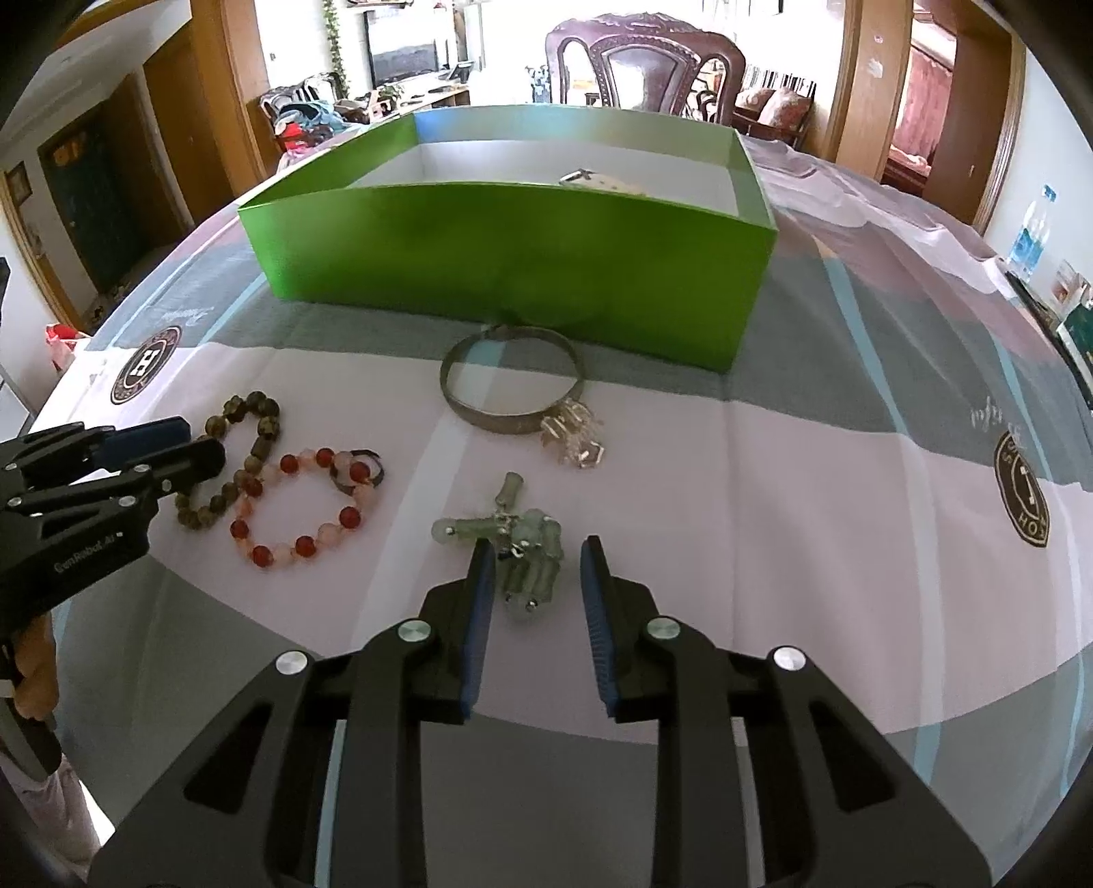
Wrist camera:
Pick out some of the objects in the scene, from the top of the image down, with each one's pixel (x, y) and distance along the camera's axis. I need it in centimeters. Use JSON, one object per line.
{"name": "green box", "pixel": [654, 234], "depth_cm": 13.1}
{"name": "metal bangle", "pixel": [529, 423], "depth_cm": 15.6}
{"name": "clear crystal ring", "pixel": [568, 425], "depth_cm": 14.7}
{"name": "red and pink bracelet", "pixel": [358, 474], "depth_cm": 14.3}
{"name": "dark brown bead bracelet", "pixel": [192, 516], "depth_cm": 13.5}

